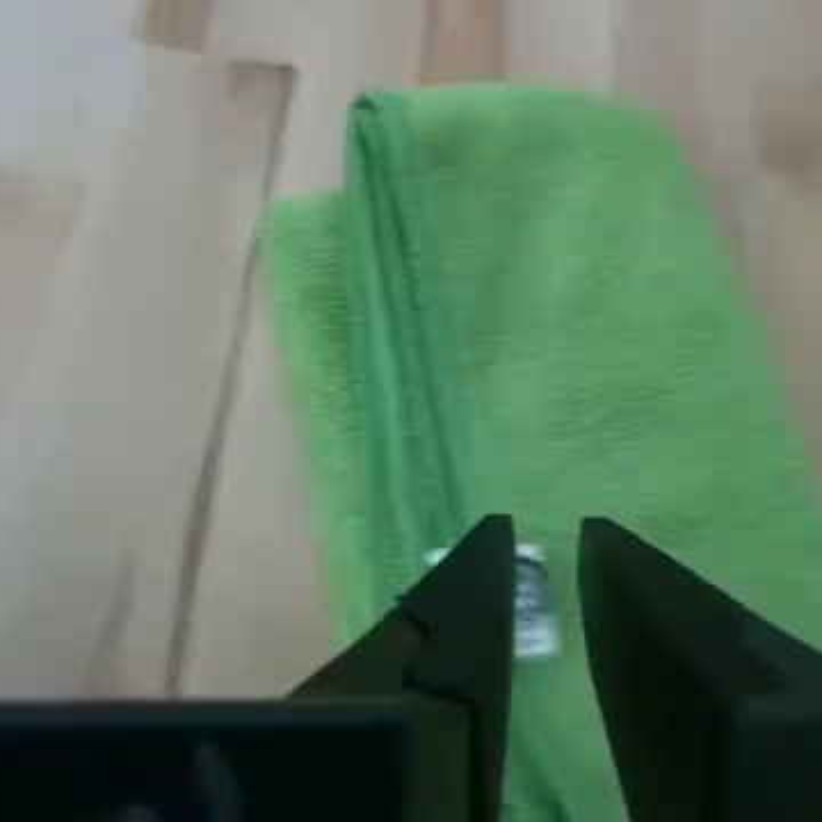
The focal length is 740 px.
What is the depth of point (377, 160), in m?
0.185
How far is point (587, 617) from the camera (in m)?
0.098
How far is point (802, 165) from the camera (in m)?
0.210
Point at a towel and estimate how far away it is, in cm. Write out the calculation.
Pixel: (533, 377)
Endpoints: (321, 524), (765, 350)
Size in the image = sqrt((765 - 321)^2 + (524 - 350)^2) = 477 px
Physical size ≈ 11.7 cm
Distance = focal length * physical size / size in the image = 740 * 11.7 / 477 = 18.2 cm
